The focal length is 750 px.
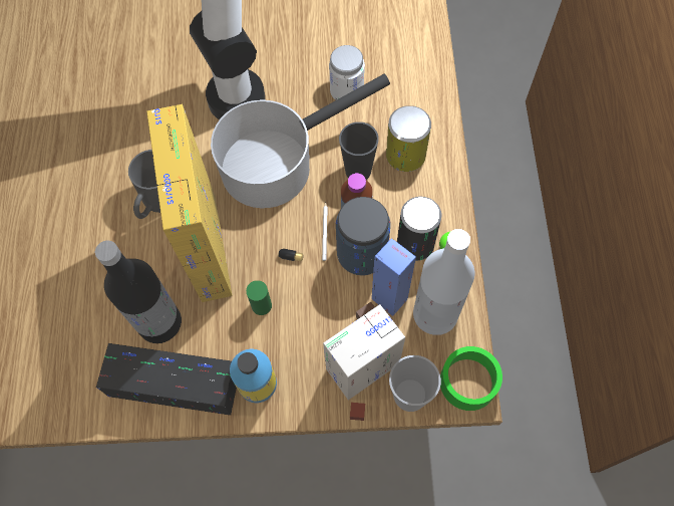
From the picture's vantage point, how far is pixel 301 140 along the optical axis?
137.9 cm

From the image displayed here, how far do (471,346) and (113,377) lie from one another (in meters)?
0.56

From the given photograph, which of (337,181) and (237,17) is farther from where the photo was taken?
(337,181)

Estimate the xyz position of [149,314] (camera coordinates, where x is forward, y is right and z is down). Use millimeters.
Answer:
(1139, -284, 94)

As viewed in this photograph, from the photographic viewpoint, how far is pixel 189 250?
3.591 feet

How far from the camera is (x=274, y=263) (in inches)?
51.72

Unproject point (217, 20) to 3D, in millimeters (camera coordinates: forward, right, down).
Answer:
(1206, -193, -373)

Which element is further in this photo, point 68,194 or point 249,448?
point 249,448

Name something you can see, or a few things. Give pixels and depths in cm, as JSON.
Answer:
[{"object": "can", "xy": [419, 226], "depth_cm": 120.2}, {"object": "bottle", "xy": [253, 375], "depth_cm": 112.1}, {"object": "cube", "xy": [357, 411], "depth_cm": 118.5}, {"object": "cup", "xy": [358, 144], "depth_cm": 134.6}]

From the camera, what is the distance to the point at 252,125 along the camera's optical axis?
4.586 ft

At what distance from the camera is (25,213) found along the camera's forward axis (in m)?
1.36

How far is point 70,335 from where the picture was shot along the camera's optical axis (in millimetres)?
1267

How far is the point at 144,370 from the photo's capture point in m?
1.17

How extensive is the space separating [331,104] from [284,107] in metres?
0.09

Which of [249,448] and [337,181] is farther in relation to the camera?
[249,448]

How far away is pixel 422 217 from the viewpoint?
47.59 inches

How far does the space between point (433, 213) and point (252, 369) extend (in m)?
0.38

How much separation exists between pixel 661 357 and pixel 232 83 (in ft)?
3.02
